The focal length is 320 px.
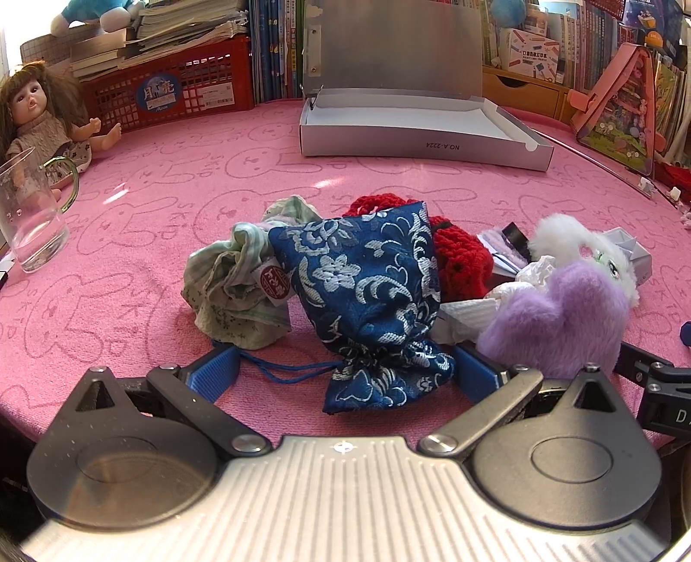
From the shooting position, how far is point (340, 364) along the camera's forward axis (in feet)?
0.435

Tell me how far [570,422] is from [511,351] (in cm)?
6.0

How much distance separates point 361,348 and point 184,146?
15.42 inches

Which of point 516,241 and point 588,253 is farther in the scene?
point 516,241

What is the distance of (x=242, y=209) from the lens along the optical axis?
0.253 meters

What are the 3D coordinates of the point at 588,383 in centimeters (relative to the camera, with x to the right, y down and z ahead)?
(7.6, 3.5, 7.6)

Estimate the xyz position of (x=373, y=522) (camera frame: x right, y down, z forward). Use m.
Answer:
(0.005, 0.040, 0.040)

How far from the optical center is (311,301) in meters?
0.132

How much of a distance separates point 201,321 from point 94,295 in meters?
0.109

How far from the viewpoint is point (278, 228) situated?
14.7 centimetres

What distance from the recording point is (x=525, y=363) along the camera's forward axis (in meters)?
0.115

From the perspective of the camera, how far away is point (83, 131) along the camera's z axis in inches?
13.55

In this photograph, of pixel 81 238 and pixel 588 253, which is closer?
pixel 588 253

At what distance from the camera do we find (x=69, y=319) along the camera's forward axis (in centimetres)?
16.3

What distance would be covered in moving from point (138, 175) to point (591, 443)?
0.438 meters

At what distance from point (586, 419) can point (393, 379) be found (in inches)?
3.13

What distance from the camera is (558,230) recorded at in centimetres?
16.3

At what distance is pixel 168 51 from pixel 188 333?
1.516 ft

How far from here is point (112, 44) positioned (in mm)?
362

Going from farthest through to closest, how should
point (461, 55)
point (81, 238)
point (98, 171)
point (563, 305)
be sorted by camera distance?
point (461, 55)
point (98, 171)
point (81, 238)
point (563, 305)

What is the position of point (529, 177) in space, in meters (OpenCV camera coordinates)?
(0.211, -0.107, 0.315)

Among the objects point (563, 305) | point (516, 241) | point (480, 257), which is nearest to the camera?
point (563, 305)

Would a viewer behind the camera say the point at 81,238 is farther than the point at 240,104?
No
